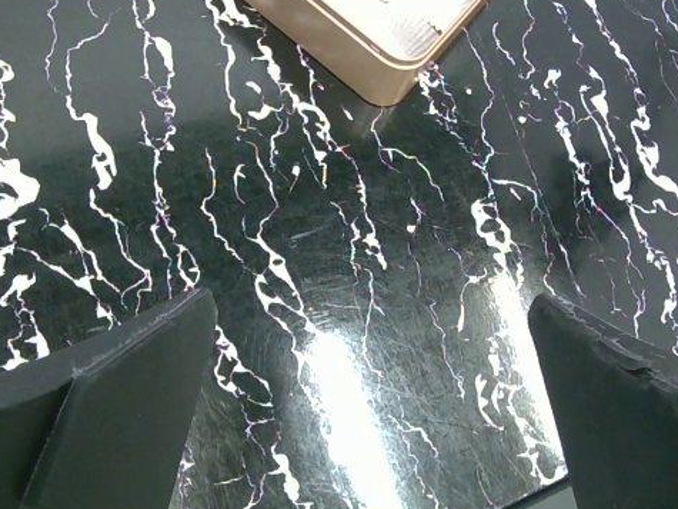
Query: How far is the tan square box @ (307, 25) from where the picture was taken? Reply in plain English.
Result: About 0.379m from the camera.
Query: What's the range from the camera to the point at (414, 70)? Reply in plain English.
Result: Roughly 0.364m from the viewpoint.
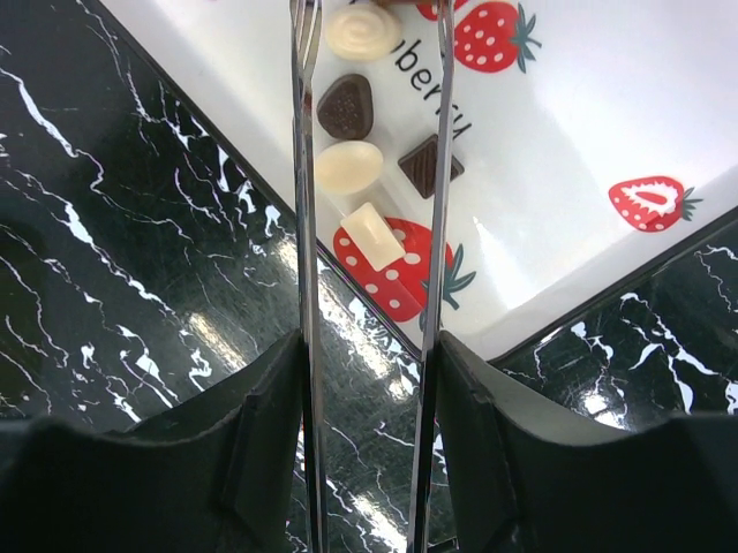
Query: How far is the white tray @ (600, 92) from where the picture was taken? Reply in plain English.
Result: About 0.226m from the camera.
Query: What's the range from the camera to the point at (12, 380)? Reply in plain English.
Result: Roughly 0.357m from the viewpoint.
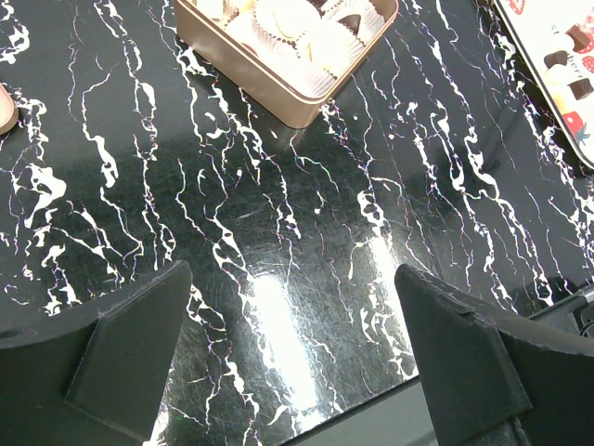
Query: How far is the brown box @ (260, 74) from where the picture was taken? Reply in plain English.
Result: About 0.352m from the camera.
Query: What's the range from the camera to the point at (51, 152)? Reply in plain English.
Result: Roughly 0.330m from the viewpoint.
